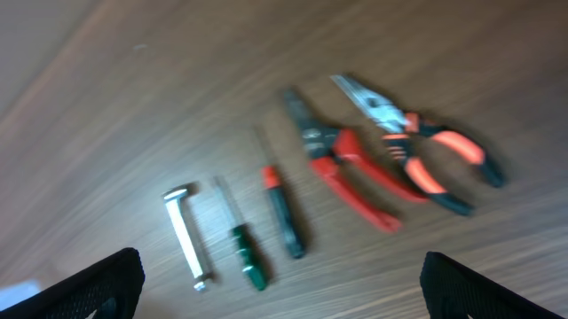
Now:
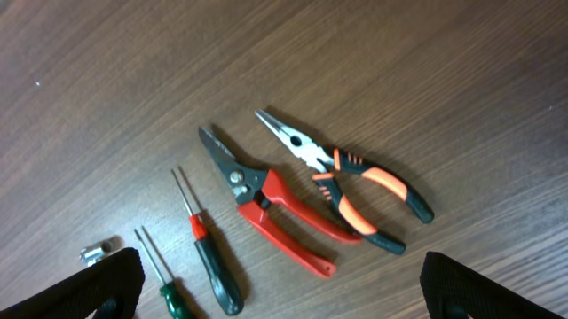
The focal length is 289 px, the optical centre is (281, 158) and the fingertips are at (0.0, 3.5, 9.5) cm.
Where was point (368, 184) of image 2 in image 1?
[441, 148]
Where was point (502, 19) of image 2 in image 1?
out of view
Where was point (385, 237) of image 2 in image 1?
[453, 199]
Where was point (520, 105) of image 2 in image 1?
out of view
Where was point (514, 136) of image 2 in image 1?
out of view
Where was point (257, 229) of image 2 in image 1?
[326, 184]
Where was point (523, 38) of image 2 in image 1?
out of view
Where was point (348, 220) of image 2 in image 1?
[417, 178]
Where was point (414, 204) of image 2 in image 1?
[487, 168]
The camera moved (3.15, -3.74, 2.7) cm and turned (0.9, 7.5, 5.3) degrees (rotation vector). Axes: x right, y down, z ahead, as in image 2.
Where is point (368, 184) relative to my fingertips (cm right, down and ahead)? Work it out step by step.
Same point in image 1: (441, 148)
Lens distortion: small
With the camera's turn undone = (441, 148) rotated by (-0.9, -7.5, -5.3) degrees = (393, 141)
Shift in y = 141 − 184 = -43 px
Pixels from centre = 141 − 158 = -17 px
Depth = (focal length × move down − pixels from centre × move ahead) ÷ shift = (289 × (-3.74) − (-17) × 2.7) ÷ (-43) = (-1080.86 − (-45.9)) ÷ (-43) = -1034.96 ÷ (-43) = 24.1 cm
Right of the camera = (x − centre x) × depth ÷ focal length = (368 − 281) × 24.1 ÷ 289 = 7.3 cm
Down from the camera = (y − centre y) × depth ÷ focal length = (184 − 158) × 24.1 ÷ 289 = 2.2 cm
From the fingertips = (right, down, depth) − fingertips = (7.3, 2.2, 24.1) − (0.0, 3.5, 9.5) = (7.3, -1.3, 14.6) cm
Between the fingers? no
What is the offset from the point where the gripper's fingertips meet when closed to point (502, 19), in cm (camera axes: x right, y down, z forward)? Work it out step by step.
Same point in image 1: out of view, so can't triangulate
Depth by eye ≈ 21.4 cm
Right of the camera ≈ 16.6 cm
Down from the camera ≈ -10.5 cm
From the fingertips = (right, down, depth) − fingertips = (16.6, -10.5, 21.4) − (0.0, 3.5, 9.5) = (16.6, -14.0, 11.9) cm
Between the fingers? no
